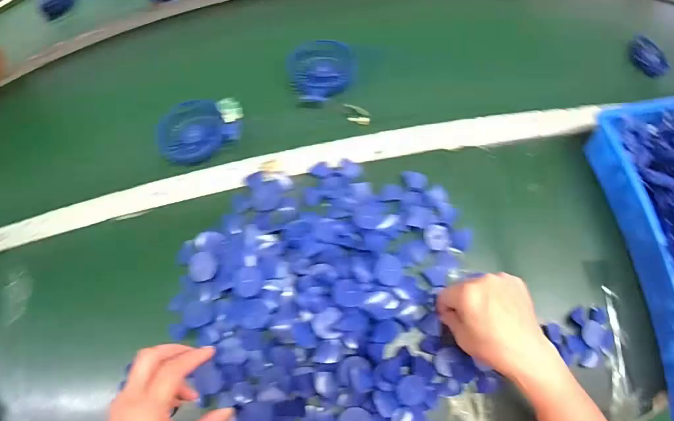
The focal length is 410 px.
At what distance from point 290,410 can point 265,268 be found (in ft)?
0.475

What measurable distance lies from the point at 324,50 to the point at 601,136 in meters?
0.389

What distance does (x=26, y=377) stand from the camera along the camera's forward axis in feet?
1.204

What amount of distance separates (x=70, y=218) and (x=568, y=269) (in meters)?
0.631

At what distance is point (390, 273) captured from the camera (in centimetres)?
39.9

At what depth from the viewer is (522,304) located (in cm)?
32.5

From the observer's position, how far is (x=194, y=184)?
1.483ft

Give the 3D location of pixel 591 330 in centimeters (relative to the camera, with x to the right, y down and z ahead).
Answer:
(30.3, 13.1, 39.3)

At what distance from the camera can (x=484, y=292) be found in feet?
1.077

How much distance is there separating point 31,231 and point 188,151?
256 millimetres

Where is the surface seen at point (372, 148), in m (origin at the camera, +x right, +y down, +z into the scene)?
(0.044, -0.075, 0.490)

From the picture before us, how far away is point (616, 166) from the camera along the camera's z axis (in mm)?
421

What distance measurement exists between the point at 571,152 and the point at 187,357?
52.2cm

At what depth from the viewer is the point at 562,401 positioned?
0.284 m

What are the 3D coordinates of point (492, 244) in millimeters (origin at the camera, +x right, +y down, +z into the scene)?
(181, 37, 446)

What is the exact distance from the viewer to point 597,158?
457 millimetres

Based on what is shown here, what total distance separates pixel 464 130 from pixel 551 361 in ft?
0.967

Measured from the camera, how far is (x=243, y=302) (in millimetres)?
406
